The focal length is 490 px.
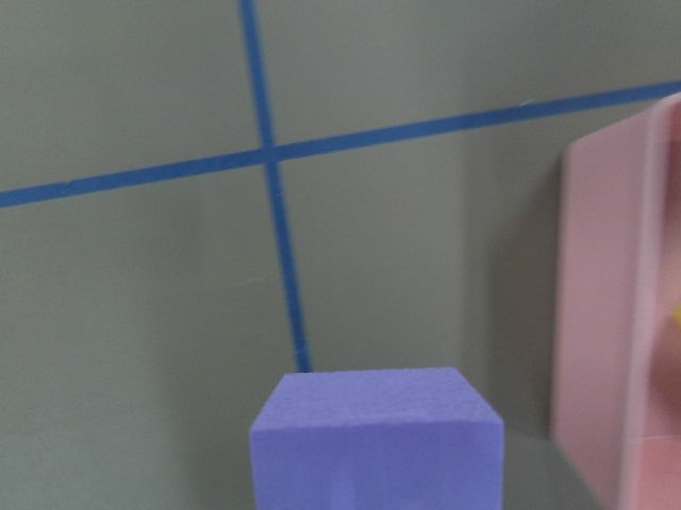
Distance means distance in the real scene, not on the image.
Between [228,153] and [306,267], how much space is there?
9.3cm

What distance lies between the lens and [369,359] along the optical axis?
13.94 inches

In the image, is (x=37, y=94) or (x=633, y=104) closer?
(x=37, y=94)

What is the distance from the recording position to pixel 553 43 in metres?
0.34

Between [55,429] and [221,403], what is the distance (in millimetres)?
118

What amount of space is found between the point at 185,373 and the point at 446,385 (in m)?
0.26

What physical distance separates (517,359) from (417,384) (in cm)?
25.9

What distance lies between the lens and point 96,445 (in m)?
0.35

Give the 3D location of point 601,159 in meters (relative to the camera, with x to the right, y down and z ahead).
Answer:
(0.154, -0.057, 0.291)

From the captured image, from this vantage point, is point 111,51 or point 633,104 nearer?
point 111,51

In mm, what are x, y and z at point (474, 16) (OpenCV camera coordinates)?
(89, -161, 329)

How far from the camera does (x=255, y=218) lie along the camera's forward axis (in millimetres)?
337

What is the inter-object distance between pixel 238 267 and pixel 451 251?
0.15 metres

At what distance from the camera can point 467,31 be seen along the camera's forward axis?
33.0 cm

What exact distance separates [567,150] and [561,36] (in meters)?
0.08

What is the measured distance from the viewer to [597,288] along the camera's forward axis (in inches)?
11.61

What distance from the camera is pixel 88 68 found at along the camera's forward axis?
318 mm

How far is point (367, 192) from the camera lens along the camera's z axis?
1.113ft

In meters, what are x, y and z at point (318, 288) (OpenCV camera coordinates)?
(-0.015, 0.022, 0.345)

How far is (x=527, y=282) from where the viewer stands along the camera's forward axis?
1.156 feet
